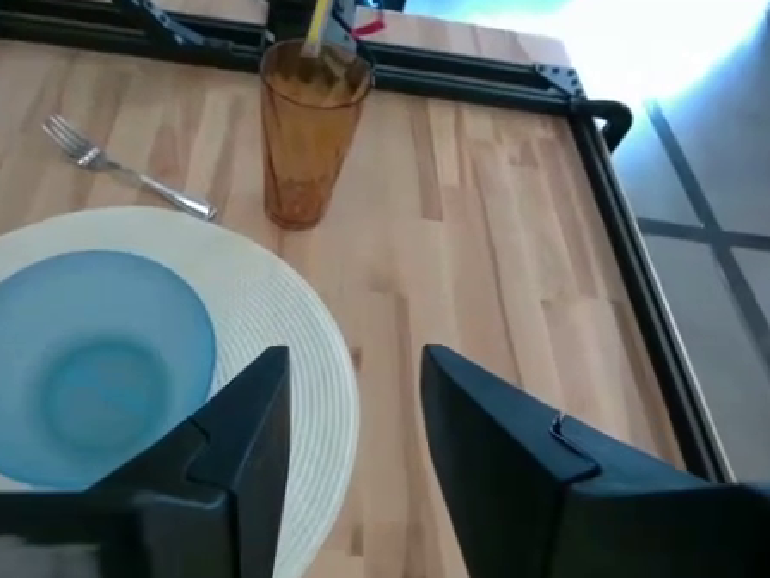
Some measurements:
in this photo, which way does the amber cup have to slide to end up at the blue bowl at pixel column 79, row 370: right or left?
A. left B. right
A.
Would a finger opening of 1 inch be wide enough for the amber cup?
A. Yes B. No
B.
The blue bowl at pixel column 79, row 370 remains still. In the picture, must the amber cup travel down or up to get to it?
A. up B. down
B.
